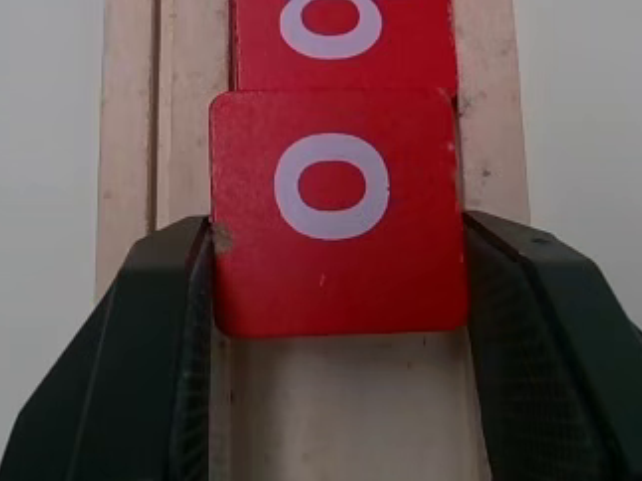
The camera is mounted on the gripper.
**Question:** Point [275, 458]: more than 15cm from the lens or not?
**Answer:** No

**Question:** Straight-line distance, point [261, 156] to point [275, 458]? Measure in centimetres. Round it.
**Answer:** 4

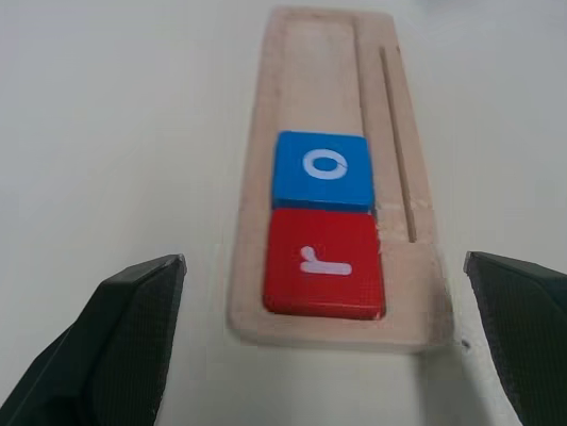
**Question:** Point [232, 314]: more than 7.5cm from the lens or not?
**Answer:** Yes

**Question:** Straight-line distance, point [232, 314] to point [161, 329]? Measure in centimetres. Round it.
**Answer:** 3

